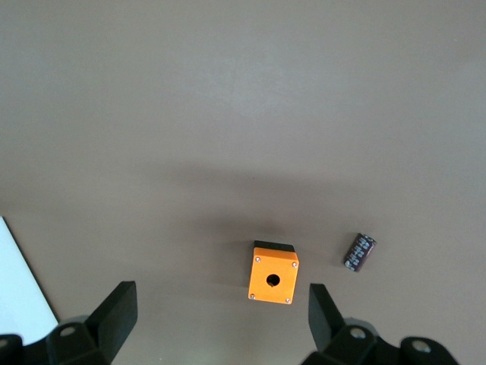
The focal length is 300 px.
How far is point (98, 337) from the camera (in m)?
0.113
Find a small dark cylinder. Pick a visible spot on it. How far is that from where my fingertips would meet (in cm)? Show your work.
Where the fingertips would meet: pixel (225, 290), depth ~ 16.4 cm
Small dark cylinder: pixel (359, 252), depth ~ 49.8 cm
Forward = object depth - fingertip depth = 49.8 - 16.4 = 33.4 cm
Right of the fingertips ~ 20.6 cm
Down from the fingertips ~ 5.8 cm
Total distance = sqrt(forward**2 + right**2 + down**2) = sqrt(33.4**2 + 20.6**2 + 5.8**2) = 39.7 cm
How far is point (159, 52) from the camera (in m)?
0.465
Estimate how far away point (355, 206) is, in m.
0.505
